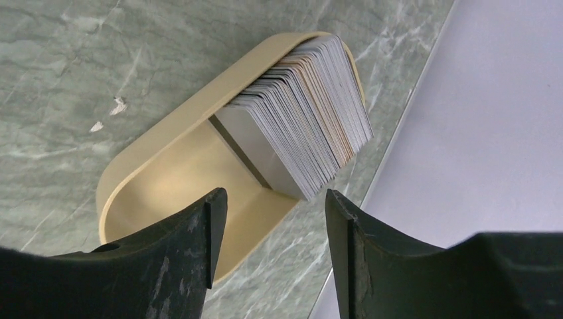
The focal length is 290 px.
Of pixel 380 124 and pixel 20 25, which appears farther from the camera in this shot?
pixel 380 124

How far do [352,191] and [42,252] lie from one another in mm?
272

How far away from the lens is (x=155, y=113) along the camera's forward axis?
0.578 feet

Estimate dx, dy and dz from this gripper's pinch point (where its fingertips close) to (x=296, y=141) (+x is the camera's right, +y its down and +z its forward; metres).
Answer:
(0.012, -0.029, 0.024)

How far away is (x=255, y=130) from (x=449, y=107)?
29.7 cm

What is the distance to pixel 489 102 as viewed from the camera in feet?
1.06

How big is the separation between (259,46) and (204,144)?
0.245 feet

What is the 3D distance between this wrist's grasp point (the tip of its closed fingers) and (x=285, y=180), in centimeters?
4.5

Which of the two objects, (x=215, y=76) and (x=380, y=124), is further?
(x=380, y=124)

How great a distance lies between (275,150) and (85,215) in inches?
4.77

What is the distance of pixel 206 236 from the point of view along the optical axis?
0.11 metres

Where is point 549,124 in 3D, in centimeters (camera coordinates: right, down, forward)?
(26.0, -3.3, 28.2)

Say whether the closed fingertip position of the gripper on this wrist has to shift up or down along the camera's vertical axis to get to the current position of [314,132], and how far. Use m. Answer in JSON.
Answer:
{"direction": "up", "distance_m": 0.034}

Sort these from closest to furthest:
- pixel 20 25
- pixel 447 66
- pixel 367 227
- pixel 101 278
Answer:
pixel 101 278 < pixel 367 227 < pixel 20 25 < pixel 447 66

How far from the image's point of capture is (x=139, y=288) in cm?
6.2

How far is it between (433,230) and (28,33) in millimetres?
384

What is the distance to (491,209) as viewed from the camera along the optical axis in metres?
0.30

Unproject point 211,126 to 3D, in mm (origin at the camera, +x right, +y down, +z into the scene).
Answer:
(-50, -21, 193)

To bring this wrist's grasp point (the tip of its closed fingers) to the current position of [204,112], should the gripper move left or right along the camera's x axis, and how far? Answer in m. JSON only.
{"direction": "left", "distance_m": 0.037}

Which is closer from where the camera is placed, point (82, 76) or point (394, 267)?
point (394, 267)

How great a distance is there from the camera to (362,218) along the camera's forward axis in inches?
3.86

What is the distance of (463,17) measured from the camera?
35.3 centimetres

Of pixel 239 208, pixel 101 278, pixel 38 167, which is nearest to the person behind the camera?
pixel 101 278

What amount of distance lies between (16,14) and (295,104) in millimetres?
135

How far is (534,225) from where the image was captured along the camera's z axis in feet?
0.90

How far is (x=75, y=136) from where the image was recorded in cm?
15.6

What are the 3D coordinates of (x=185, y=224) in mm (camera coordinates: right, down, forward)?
(-33, 22, 94)
